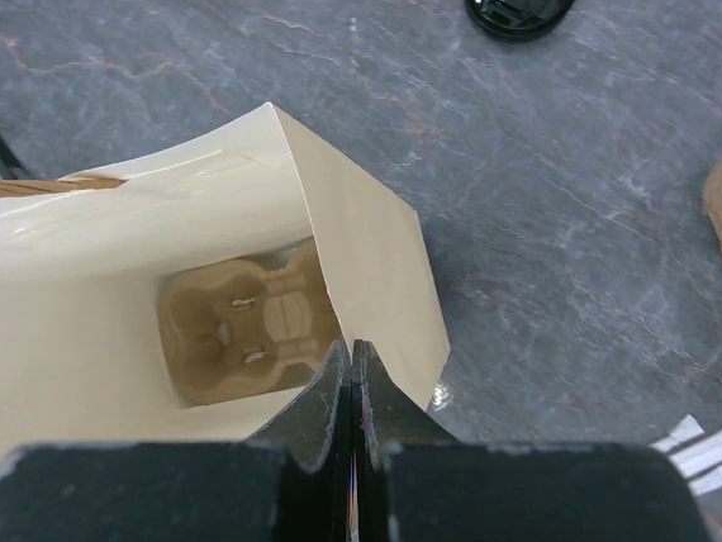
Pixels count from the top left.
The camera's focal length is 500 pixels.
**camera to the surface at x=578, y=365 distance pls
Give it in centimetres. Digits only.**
39.8

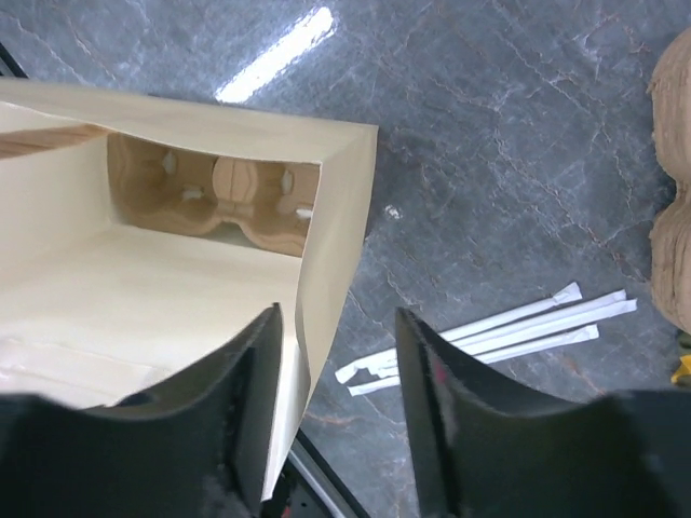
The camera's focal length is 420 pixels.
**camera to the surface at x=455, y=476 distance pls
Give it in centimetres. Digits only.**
7.3

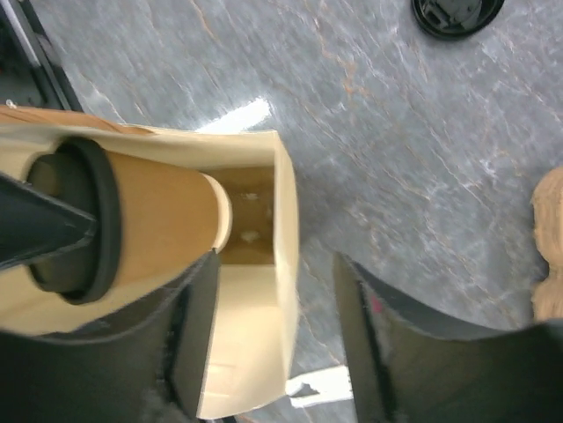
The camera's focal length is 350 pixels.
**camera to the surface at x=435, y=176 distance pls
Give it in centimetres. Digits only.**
39.3

